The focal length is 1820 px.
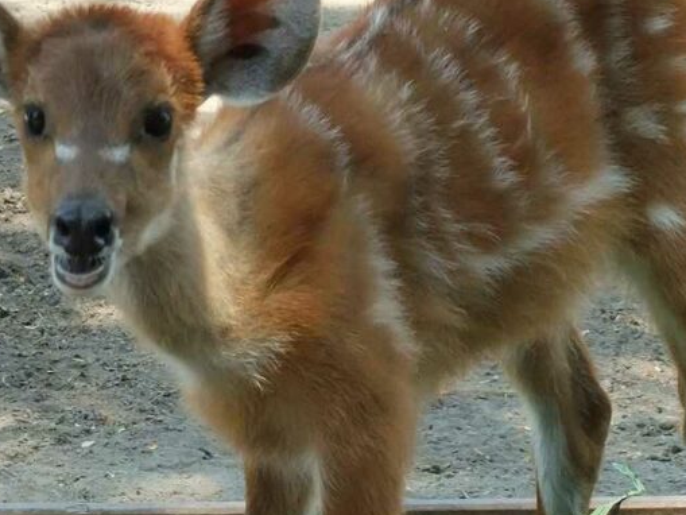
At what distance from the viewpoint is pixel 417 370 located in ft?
10.9

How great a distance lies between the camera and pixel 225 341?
9.97 ft

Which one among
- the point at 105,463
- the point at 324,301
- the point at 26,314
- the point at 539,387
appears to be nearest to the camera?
the point at 324,301

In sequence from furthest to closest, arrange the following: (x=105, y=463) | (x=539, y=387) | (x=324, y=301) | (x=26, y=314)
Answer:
(x=26, y=314), (x=105, y=463), (x=539, y=387), (x=324, y=301)

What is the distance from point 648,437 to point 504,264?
1.56 m

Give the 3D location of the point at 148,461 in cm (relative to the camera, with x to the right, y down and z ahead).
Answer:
(-51, 53, 474)

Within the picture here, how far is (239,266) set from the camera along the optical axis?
3102 millimetres

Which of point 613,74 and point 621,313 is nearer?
point 613,74

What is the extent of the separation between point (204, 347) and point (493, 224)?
25.5 inches

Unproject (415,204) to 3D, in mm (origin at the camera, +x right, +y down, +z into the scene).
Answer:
(131, -96, 3309)

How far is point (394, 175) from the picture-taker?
328 centimetres

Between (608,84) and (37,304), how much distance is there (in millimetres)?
2551

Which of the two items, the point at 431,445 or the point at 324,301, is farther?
the point at 431,445

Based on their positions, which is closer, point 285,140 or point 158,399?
point 285,140

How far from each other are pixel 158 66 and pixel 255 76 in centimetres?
21

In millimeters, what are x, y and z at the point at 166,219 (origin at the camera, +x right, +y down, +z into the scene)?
(-290, -63, 2988)

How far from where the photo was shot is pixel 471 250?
11.0 feet

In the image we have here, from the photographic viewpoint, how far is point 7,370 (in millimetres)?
5245

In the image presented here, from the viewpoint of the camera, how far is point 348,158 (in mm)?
3253

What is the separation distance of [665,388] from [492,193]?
190 cm

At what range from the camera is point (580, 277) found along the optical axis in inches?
140

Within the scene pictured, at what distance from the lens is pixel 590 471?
3.66 meters

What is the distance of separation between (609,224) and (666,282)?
0.55 ft
